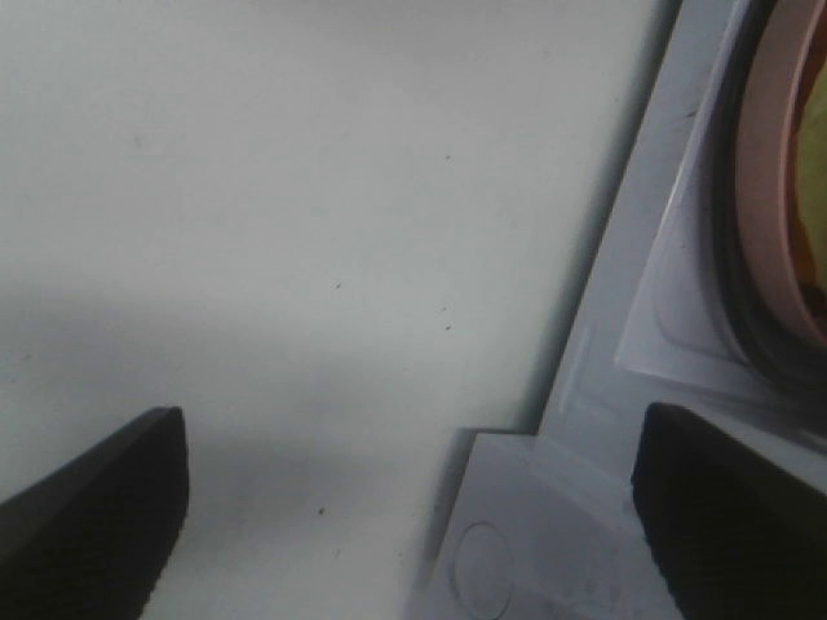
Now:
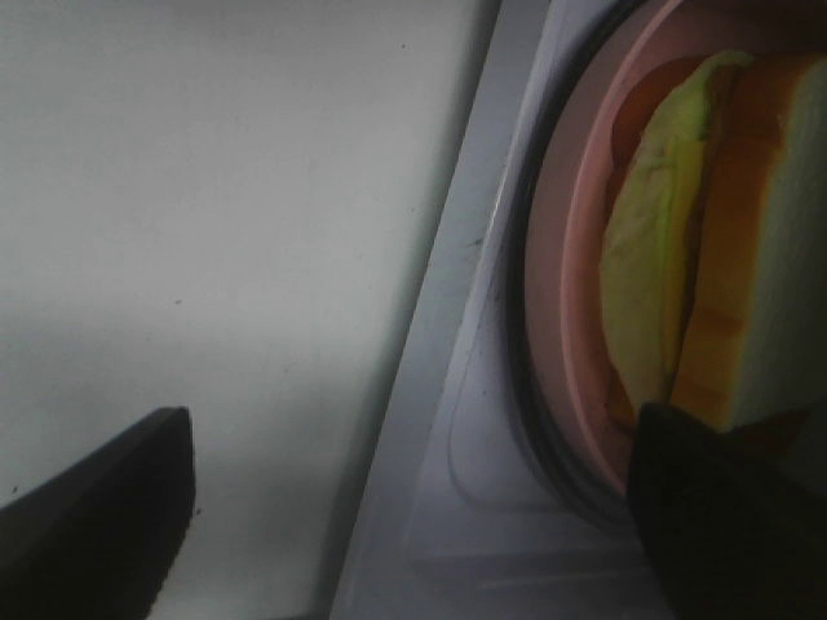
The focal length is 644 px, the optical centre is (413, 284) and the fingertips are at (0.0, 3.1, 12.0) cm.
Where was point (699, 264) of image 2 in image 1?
out of view
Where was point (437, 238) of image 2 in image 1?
[644, 120]
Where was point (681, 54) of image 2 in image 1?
out of view
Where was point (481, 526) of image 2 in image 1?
[673, 357]
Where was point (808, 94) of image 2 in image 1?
out of view
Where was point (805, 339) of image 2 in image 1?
out of view
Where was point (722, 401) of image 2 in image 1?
out of view
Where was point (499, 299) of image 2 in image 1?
[703, 167]
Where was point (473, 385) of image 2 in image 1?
[677, 237]
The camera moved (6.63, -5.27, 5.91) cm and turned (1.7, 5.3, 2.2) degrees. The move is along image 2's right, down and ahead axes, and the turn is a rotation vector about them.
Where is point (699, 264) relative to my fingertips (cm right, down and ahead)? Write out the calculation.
Match in image 1: out of view, so can't triangulate
Depth: about 23.5 cm
Right of the camera = (x - centre x) * depth / focal length = (699 - 413) * 23.5 / 644 = 10.4 cm
Down from the camera = (y - centre y) * depth / focal length = (264 - 284) * 23.5 / 644 = -0.7 cm
Offset = (right, down, depth) - fingertips = (10.4, -0.7, 23.5) - (0.0, 3.1, 12.0) = (10.4, -3.8, 11.5) cm
Between the fingers? no
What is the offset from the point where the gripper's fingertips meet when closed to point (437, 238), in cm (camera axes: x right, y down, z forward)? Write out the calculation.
Match in image 1: (644, 120)
Lens distortion: small
With the camera's turn undone = (644, 120) rotated by (-1.7, -5.3, -2.2) degrees = (572, 137)
Shift in x = 572 - 437 = 135 px
Pixels from centre = 572 - 413 = 159 px
Depth = (focal length * move right - pixels from centre * move ahead) / shift = (644 * 6.63 - 159 * 5.91) / 135 = (4269.72 - 939.69) / 135 = 3330.03 / 135 = 24.7 cm
Right of the camera = (x - centre x) * depth / focal length = (437 - 413) * 24.7 / 644 = 0.9 cm
Down from the camera = (y - centre y) * depth / focal length = (238 - 284) * 24.7 / 644 = -1.8 cm
Offset = (right, down, depth) - fingertips = (0.9, -1.8, 24.7) - (0.0, 3.1, 12.0) = (0.9, -4.9, 12.7) cm
Between the fingers? no
